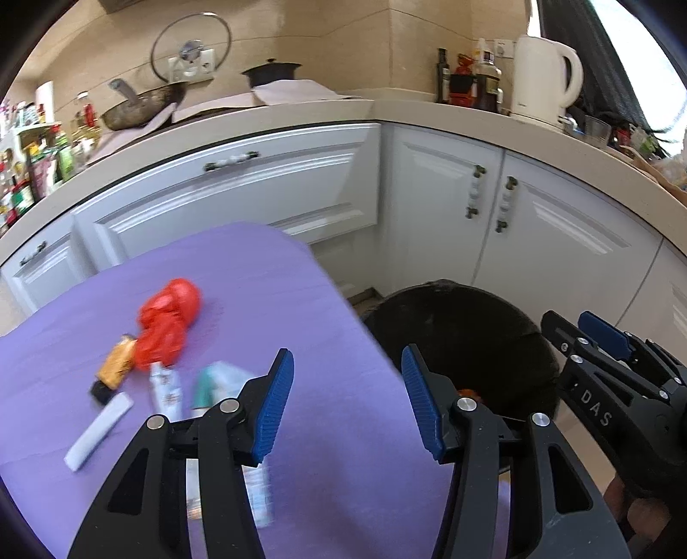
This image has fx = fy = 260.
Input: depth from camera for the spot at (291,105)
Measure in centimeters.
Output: Close to 48.5 cm.
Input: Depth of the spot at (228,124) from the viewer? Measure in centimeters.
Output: I'd say 44.2 cm.
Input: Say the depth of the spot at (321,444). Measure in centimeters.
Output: Depth: 13.6 cm.
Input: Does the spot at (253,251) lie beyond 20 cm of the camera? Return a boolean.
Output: true
